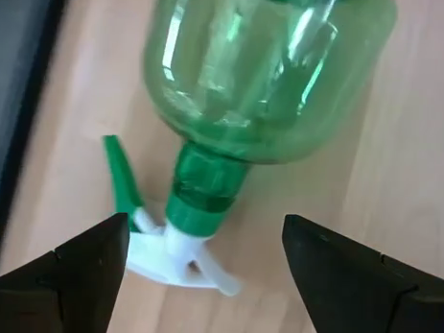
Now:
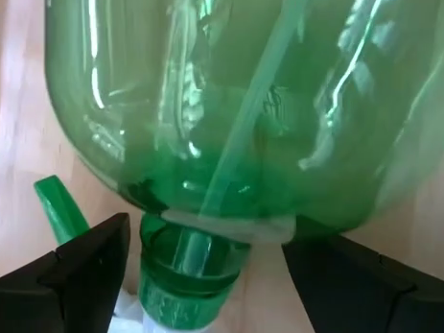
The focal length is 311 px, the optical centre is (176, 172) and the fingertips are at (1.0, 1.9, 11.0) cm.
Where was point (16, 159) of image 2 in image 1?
[78, 130]
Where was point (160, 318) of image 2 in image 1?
[179, 226]
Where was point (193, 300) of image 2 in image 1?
[204, 212]
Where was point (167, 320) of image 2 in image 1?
[183, 225]
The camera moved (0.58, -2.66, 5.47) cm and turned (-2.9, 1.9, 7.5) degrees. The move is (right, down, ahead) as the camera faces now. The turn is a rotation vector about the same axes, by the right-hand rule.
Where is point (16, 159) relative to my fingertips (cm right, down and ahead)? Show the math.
In image 1: (78, 130)
Lens distortion: small
Corrected for the turn = (78, 130) rotated by (2.9, -1.9, -7.5) degrees = (60, 127)
Shift in x = 60 - 16 = 44 px
Pixels from centre = 60 - 176 = -116 px
Depth = (focal length * move right - pixels from centre * move ahead) / shift = (311 * 0.58 - (-116) * 5.47) / 44 = (180.38 - (-634.52)) / 44 = 814.9 / 44 = 18.5 cm
Right of the camera = (x - centre x) * depth / focal length = (16 - 176) * 18.5 / 311 = -9.5 cm
Down from the camera = (y - centre y) * depth / focal length = (159 - 172) * 18.5 / 311 = -0.8 cm
From the fingertips = (right, down, depth) - fingertips = (-9.5, -0.8, 18.5) - (1.0, 1.9, 11.0) = (-10.5, -2.7, 7.5) cm
If I closed now, would that point be between the fingertips? no
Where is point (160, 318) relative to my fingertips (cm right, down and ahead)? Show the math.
In image 1: (179, 226)
Lens distortion: small
Corrected for the turn = (179, 226) rotated by (2.9, -1.9, -7.5) degrees = (175, 210)
Shift in y = 210 - 318 = -108 px
Pixels from centre = 210 - 172 = 38 px
Depth = (focal length * move down - pixels from centre * move ahead) / shift = (311 * (-2.66) - 38 * 5.47) / (-108) = (-827.26 - 207.86) / (-108) = -1035.12 / (-108) = 9.6 cm
Right of the camera = (x - centre x) * depth / focal length = (160 - 176) * 9.6 / 311 = -0.5 cm
Down from the camera = (y - centre y) * depth / focal length = (318 - 172) * 9.6 / 311 = 4.5 cm
From the fingertips = (right, down, depth) - fingertips = (-0.5, 4.5, 9.6) - (1.0, 1.9, 11.0) = (-1.5, 2.6, -1.4) cm
If I closed now, would that point be between the fingertips? no
